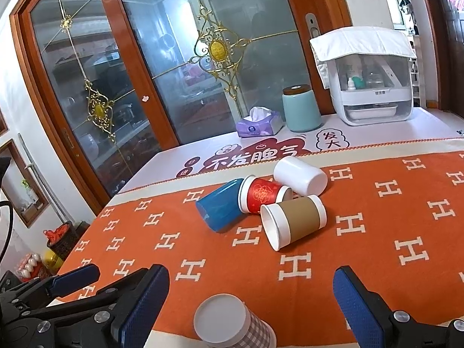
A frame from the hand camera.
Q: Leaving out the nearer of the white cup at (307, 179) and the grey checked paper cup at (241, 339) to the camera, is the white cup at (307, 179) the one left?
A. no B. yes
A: B.
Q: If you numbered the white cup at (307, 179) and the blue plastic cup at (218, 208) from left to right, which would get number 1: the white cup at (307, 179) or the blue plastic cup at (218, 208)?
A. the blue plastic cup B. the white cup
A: A.
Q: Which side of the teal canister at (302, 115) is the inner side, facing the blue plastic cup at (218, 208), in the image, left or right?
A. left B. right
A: A.
